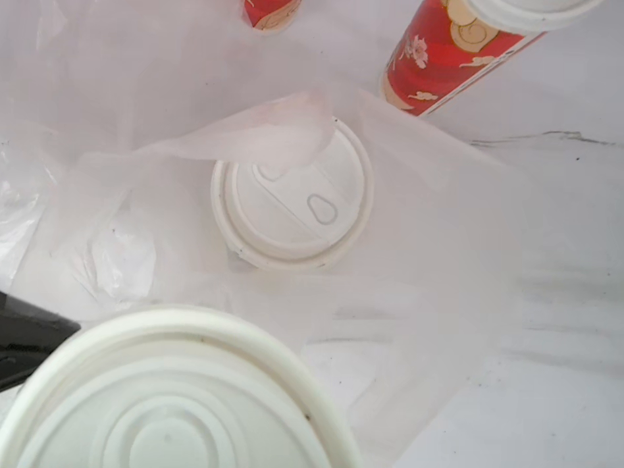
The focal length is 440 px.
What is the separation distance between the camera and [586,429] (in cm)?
46.4

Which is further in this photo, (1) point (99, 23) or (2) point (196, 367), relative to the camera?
(1) point (99, 23)

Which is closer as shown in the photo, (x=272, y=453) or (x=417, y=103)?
(x=272, y=453)

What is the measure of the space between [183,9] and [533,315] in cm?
41.9

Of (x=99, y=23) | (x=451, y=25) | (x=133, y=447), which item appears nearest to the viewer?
(x=133, y=447)

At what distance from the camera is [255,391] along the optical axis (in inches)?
3.32

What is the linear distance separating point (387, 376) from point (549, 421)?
0.139 m

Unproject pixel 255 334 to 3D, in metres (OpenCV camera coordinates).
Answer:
(-0.012, 0.020, 0.093)

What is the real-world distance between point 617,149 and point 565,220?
0.076 meters

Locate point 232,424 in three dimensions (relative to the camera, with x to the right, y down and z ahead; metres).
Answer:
(-0.015, 0.033, 0.081)

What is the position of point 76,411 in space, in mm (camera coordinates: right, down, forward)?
(-44, 32, 73)

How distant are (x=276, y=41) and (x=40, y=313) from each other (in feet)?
1.253

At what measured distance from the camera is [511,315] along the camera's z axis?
46.4 centimetres

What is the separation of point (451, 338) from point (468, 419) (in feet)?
0.221

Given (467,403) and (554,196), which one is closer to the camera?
(467,403)

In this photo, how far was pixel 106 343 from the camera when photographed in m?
0.081

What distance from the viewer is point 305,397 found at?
9.3 cm

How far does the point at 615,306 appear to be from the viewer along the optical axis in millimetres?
485

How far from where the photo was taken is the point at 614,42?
0.521 metres

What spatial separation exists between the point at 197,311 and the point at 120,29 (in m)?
0.422

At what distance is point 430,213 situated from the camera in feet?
1.511

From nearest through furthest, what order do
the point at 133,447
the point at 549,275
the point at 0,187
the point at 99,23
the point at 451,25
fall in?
the point at 133,447, the point at 451,25, the point at 0,187, the point at 99,23, the point at 549,275

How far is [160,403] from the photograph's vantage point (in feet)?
0.254
